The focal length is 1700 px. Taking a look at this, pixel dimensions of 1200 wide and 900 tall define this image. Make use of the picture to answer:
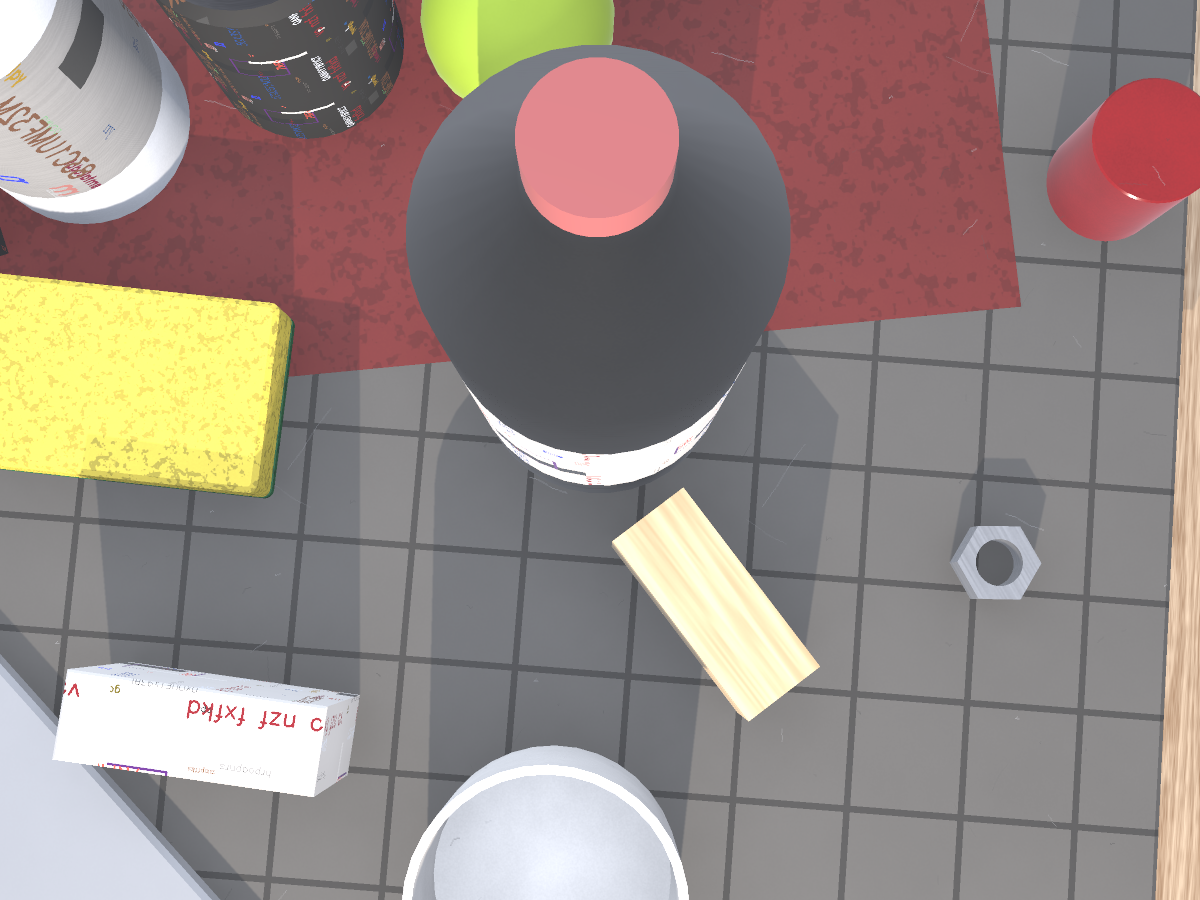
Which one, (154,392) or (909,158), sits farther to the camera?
(909,158)

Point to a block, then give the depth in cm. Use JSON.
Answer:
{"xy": [714, 605], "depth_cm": 56.5}

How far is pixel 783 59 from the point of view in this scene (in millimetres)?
631

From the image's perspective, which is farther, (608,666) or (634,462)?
(608,666)

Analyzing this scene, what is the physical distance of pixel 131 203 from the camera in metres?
0.617

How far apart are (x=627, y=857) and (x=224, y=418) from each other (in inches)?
8.19

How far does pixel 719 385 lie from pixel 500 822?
25.8 cm

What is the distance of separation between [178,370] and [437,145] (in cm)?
23.4

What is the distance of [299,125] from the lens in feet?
1.984

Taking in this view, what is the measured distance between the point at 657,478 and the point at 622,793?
129mm

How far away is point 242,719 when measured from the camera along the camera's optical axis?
53.7 cm

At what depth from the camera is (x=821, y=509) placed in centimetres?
61.5

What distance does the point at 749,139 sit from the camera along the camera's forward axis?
38.0cm

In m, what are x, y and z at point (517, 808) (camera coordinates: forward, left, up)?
(0.602, 0.029, -0.127)

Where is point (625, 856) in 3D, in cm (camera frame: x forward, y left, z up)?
(60.0, -0.9, -14.3)

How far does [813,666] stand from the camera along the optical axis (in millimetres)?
563

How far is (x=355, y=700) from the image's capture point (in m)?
0.599

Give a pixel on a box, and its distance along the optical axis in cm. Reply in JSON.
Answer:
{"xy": [206, 727], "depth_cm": 53.6}

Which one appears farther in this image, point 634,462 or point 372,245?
point 372,245
